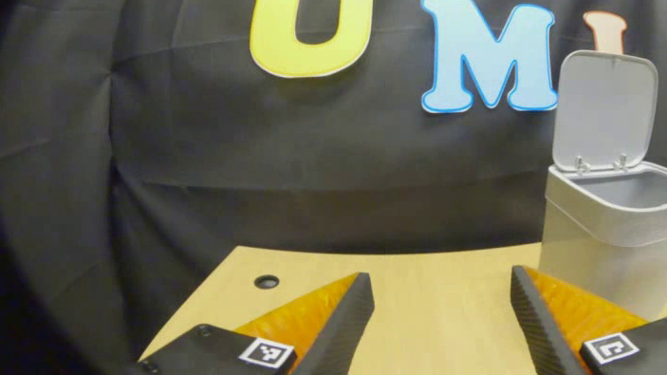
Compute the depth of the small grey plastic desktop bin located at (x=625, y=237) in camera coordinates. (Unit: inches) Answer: 8.0 in
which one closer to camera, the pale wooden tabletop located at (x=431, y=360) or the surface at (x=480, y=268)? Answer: the pale wooden tabletop located at (x=431, y=360)
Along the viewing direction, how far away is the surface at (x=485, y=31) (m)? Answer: 0.560 m
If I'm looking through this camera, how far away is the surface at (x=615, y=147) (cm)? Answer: 32.5 cm
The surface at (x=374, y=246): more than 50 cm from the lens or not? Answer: yes
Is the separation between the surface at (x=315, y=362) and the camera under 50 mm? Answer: no
